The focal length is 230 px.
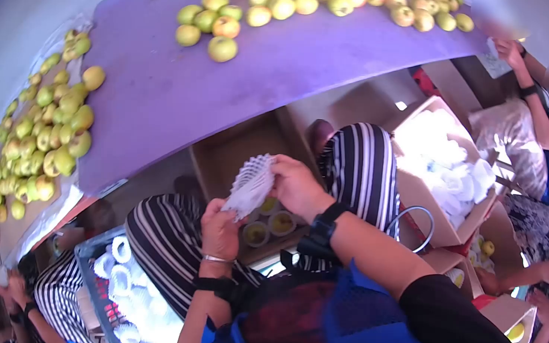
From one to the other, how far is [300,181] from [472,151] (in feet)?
2.129

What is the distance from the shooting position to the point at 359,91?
896mm

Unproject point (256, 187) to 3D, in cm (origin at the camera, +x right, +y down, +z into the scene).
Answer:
(-2.8, 2.5, 36.2)

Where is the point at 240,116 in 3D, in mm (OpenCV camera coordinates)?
(-59, -96, 389)

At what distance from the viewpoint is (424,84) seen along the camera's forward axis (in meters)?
0.816

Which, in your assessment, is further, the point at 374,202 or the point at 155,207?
the point at 155,207

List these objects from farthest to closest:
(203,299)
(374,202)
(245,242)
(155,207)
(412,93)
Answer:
(412,93), (245,242), (155,207), (374,202), (203,299)

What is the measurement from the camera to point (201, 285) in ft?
1.101

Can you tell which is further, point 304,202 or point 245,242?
point 245,242

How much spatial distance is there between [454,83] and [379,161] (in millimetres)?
701

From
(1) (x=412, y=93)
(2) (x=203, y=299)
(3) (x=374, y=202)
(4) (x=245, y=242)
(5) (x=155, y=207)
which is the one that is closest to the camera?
(2) (x=203, y=299)

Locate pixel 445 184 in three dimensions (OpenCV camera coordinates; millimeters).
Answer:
(535, 32, 575)

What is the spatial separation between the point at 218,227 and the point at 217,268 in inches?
2.59

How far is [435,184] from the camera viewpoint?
1.992 feet

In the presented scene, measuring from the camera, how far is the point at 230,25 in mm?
404

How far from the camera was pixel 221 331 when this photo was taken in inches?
9.30

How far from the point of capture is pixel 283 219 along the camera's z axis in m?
0.719

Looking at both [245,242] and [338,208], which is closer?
[338,208]

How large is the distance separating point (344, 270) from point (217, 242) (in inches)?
7.73

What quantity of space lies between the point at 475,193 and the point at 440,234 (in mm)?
200

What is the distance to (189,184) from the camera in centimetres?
73.2

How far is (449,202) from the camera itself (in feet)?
1.866

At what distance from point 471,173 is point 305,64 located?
0.631 metres
